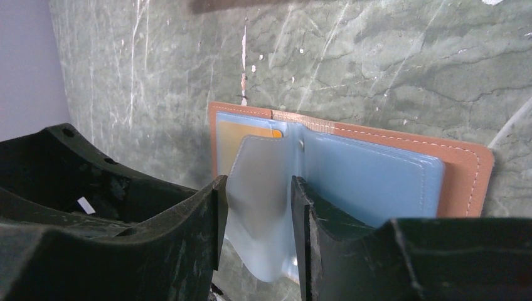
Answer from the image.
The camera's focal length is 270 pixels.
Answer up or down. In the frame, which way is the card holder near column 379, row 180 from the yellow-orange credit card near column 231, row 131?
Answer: Down.
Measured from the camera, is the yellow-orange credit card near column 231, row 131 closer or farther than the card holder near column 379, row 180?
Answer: Farther.
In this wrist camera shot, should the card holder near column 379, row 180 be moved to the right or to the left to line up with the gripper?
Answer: Left.
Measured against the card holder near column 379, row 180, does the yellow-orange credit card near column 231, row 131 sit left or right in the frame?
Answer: Left.
